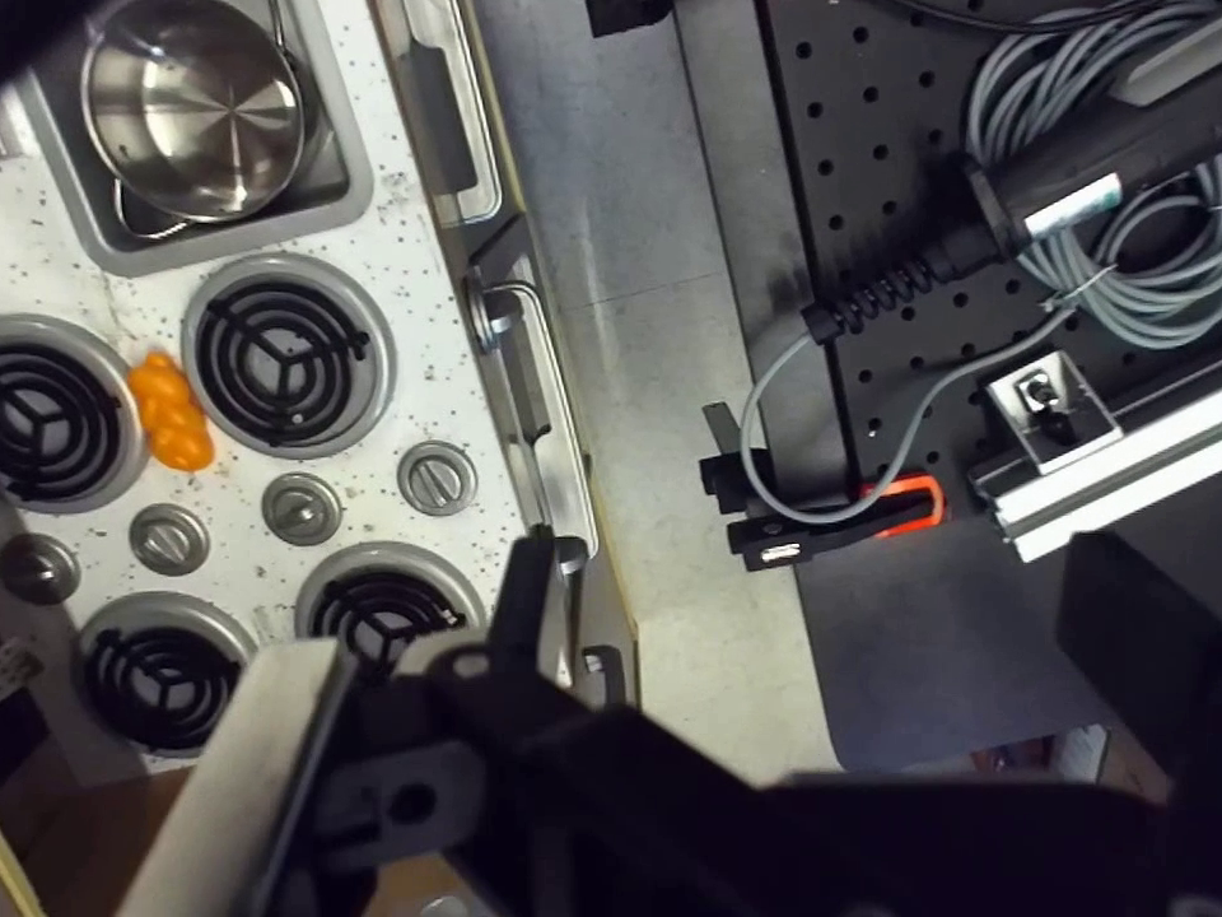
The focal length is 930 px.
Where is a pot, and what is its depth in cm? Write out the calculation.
Location: (192, 108)
Opposite edges: (83, 111), (302, 111)
Apparent size = 302 - 83 = 219 px
Real size ≈ 12.7 cm
Distance = focal length × real size / apparent size = 930 × 12.7 / 219 = 53.9 cm
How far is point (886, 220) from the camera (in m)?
0.433
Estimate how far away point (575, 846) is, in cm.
9.7
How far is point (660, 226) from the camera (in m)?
1.111
